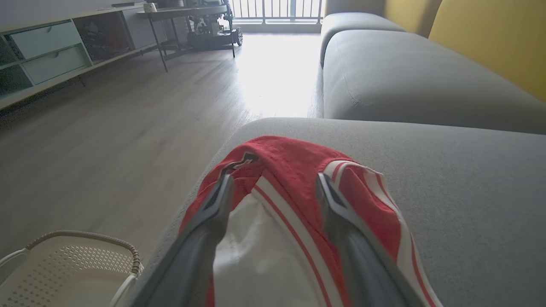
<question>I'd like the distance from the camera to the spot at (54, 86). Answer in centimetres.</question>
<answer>163.3 cm</answer>
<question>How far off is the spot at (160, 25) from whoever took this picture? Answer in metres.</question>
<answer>2.257 m</answer>
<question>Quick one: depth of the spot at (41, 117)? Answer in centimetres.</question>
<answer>130.8 cm</answer>
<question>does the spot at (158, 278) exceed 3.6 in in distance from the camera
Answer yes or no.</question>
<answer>No</answer>
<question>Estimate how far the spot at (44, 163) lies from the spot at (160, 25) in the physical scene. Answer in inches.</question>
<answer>76.7 in</answer>
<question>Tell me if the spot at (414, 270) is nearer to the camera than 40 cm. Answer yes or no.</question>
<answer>Yes</answer>
